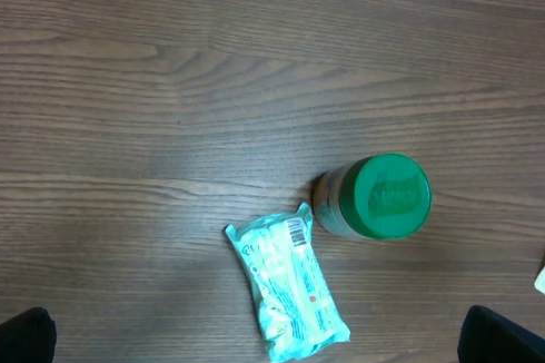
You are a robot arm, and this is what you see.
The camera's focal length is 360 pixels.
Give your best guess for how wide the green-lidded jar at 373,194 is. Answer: 6.0 centimeters or so.
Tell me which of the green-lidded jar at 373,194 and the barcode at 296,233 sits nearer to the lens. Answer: The green-lidded jar is closer.
